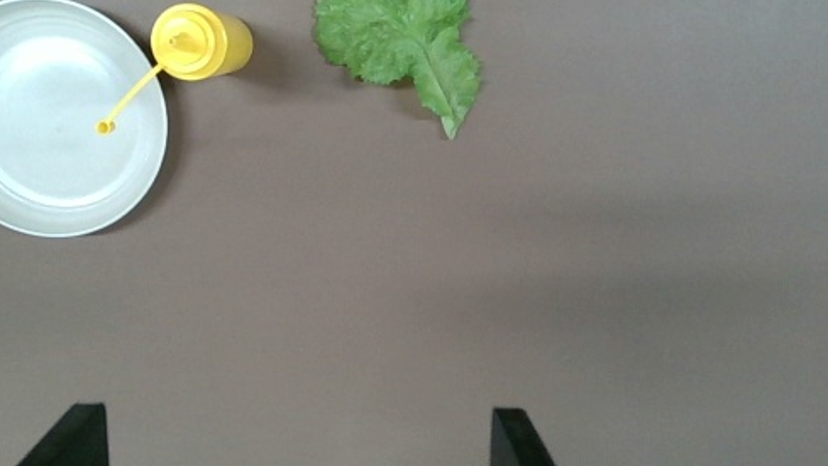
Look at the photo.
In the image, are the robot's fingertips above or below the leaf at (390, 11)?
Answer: Below
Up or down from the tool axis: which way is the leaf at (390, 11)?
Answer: Up
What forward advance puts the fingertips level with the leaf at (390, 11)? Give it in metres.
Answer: Around 0.390 m
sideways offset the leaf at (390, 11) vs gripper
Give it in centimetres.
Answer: 4.9 cm right
